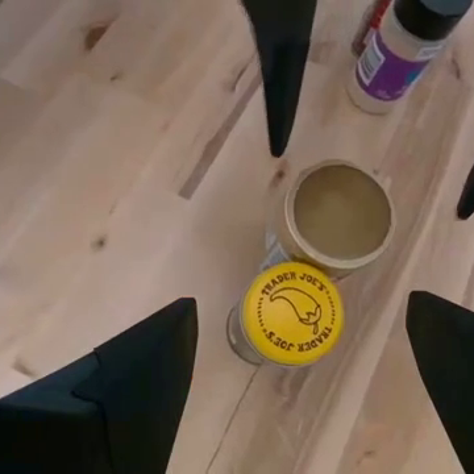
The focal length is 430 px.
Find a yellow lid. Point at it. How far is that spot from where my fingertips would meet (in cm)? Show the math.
Where the fingertips would meet: at (299, 315), depth ≈ 11.0 cm
Yellow lid: at (292, 311), depth ≈ 19.9 cm
Ahead = object depth - fingertip depth = 19.9 - 11.0 = 8.9 cm
Right of the fingertips ≈ 0.5 cm
Down from the fingertips ≈ 1.4 cm
Total distance = √(ahead² + right² + down²) = √(8.9² + 0.5² + 1.4²) = 9.0 cm
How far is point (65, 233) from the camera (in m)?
0.300
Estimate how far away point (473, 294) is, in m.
0.337
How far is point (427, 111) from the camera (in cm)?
37.6
